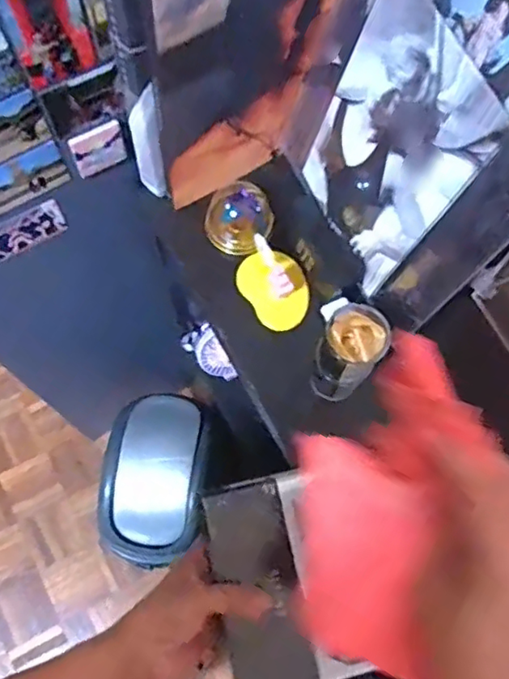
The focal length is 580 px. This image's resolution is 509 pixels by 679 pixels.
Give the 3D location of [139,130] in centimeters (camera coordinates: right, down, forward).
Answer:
(-10.3, -18.1, 54.2)

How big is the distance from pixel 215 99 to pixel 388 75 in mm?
140

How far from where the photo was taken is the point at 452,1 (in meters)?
0.400

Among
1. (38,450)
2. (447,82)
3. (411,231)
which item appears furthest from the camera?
(38,450)

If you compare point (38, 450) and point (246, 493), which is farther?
point (38, 450)

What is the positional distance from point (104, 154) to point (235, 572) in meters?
0.406

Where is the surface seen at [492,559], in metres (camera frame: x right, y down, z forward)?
(0.119, 0.112, 0.280)

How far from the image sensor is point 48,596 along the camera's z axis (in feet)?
3.837

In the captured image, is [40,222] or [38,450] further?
[38,450]

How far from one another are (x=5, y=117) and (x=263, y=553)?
40.7cm

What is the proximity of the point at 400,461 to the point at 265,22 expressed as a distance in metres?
0.343

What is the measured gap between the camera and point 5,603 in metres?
1.172

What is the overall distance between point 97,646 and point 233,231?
0.404 m

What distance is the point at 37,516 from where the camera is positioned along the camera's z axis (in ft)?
4.066

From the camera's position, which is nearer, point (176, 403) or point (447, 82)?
point (447, 82)

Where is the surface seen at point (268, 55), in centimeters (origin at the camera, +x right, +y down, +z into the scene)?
(1.1, -22.5, 49.8)

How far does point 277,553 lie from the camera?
43.4 cm

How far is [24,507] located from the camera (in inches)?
48.86

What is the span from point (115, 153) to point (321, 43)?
8.43 inches

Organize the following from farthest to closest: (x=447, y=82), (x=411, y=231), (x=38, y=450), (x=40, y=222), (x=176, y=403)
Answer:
(x=38, y=450), (x=176, y=403), (x=40, y=222), (x=411, y=231), (x=447, y=82)

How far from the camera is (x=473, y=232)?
1.415ft

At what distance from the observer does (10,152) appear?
1.725ft

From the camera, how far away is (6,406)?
4.355 ft
